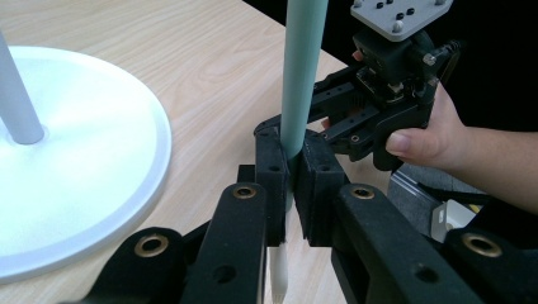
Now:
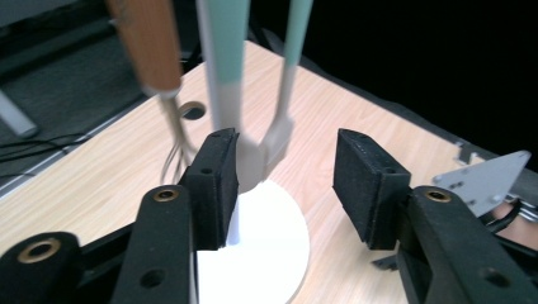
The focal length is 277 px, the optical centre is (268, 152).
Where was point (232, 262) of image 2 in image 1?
[15, 170]
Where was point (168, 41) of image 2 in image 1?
out of view
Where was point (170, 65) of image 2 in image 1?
out of view
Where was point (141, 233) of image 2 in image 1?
on the gripper
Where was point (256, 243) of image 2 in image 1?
[76, 145]
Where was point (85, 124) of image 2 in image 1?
out of view
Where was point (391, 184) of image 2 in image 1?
on the gripper
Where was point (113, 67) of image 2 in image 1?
out of view
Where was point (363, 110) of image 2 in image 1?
[269, 28]
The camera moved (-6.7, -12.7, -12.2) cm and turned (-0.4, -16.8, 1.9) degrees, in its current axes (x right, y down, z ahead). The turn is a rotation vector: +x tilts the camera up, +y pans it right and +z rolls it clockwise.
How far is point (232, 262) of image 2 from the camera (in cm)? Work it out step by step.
In image 1: (15, 170)
Lens distortion: small
Without the rotation = (15, 170) rotated by (0.4, 16.8, -1.9) degrees = (136, 171)
Parallax in x = 136 - 232 = -96 px
Pixels from centre = 136 - 268 = -132 px
Depth = (focal length · move right - pixels from centre · move ahead) / parallax = (277 · (-6.7) - (-132) · (-12.2)) / (-96) = (-1855.9 - 1610.4) / (-96) = -3466.3 / (-96) = 36.1 cm
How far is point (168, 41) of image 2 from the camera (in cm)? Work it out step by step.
In image 1: out of view, so can't triangulate
Depth ≈ 10.8 cm
